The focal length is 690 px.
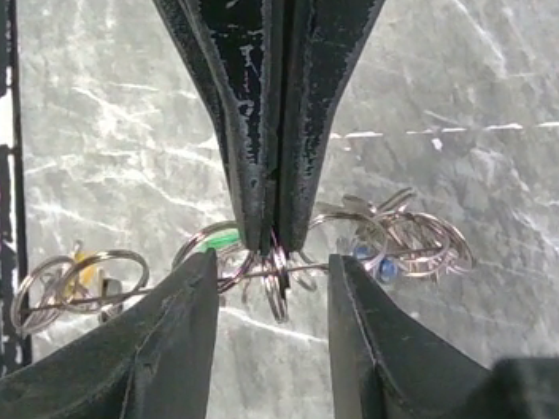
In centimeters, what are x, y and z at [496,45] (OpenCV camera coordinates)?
(14.8, -11.2, 46.2)

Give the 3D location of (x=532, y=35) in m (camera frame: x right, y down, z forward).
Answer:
(0.176, -0.121, 0.469)

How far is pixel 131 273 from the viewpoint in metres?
0.400

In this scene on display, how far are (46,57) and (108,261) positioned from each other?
12.7cm

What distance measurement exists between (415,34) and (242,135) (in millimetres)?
359

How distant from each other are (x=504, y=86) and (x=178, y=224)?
0.236m

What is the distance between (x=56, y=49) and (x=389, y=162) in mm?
215

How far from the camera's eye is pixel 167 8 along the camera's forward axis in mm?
150

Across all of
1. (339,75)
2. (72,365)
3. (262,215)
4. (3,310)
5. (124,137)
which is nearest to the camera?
(72,365)

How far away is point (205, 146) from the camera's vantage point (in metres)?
0.418

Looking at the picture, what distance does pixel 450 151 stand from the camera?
446 mm

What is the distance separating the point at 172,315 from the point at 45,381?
0.028 meters

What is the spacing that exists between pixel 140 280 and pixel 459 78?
0.243 meters

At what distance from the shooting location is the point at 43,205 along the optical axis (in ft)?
1.305

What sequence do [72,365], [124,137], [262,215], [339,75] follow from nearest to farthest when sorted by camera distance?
[72,365], [339,75], [262,215], [124,137]

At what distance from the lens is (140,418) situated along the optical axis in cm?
8.0

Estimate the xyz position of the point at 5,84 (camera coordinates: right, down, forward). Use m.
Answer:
(-0.159, -0.073, 0.403)

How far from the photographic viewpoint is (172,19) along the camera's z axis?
0.151 m

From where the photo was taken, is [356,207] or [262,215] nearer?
[262,215]

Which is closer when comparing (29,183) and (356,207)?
(29,183)

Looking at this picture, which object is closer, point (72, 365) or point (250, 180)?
point (72, 365)

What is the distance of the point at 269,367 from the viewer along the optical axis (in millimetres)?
407

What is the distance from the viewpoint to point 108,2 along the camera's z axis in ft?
1.379
